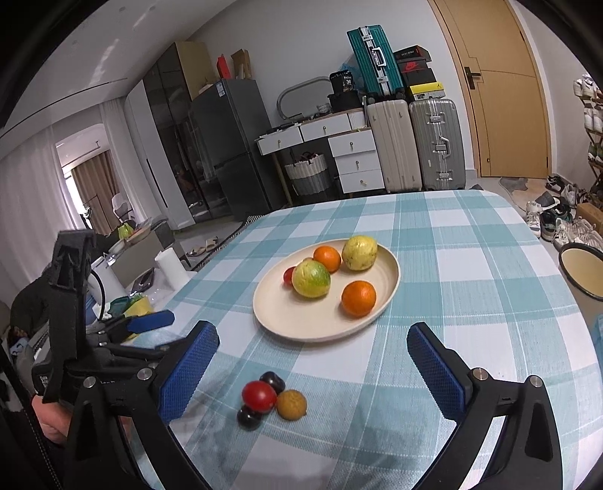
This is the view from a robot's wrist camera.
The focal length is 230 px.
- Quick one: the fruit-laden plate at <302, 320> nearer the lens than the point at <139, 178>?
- Yes.
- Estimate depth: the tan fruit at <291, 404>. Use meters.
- 0.181 m.
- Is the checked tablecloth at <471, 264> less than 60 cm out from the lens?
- Yes.
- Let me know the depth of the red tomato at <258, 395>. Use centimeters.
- 18.5 cm.
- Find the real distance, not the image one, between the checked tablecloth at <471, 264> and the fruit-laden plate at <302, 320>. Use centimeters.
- 26.4 cm.
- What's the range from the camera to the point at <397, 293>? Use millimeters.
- 295 mm.
